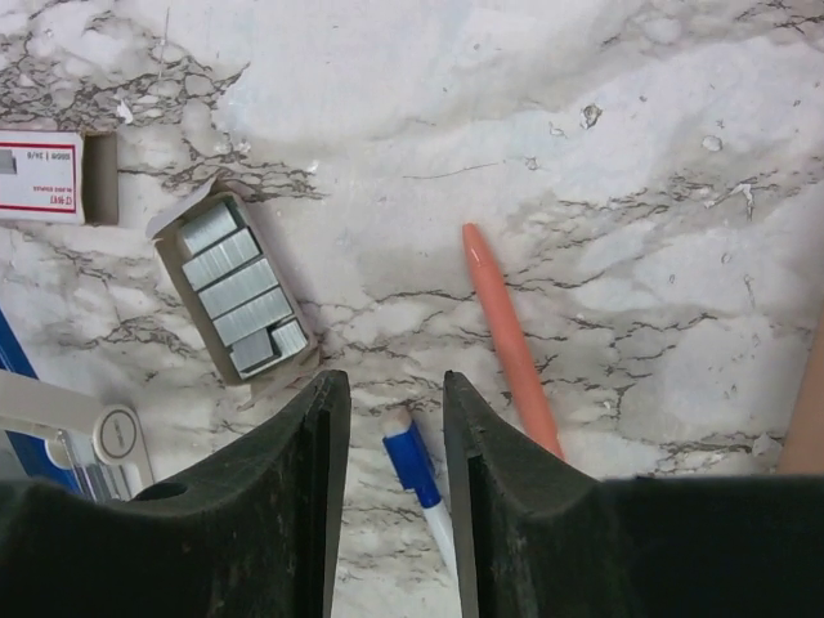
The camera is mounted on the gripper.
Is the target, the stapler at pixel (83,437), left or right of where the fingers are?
Left.
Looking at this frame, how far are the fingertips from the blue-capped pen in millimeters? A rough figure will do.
~73 mm.
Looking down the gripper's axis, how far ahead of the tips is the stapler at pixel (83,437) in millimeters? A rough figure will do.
~29 mm.
